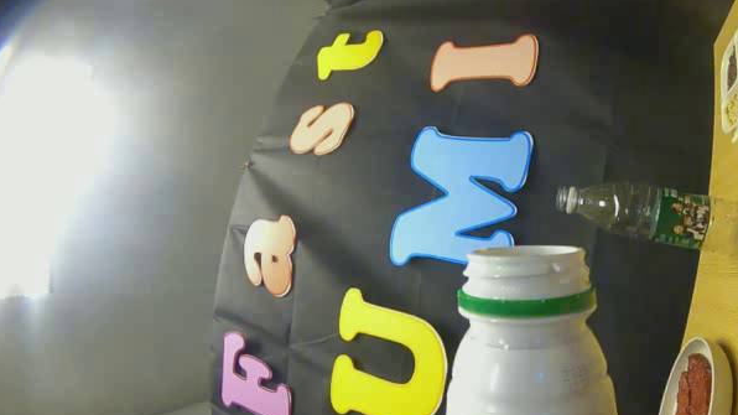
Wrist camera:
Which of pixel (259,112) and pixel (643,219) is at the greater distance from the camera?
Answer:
Pixel (259,112)
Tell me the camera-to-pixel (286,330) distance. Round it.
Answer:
About 96 centimetres
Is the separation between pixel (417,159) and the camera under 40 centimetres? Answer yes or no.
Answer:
No
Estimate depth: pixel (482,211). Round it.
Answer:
About 75 centimetres
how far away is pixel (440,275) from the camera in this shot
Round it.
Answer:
About 76 centimetres
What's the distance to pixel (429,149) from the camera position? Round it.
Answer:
About 85 centimetres
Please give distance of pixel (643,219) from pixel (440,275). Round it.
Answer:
About 49 centimetres
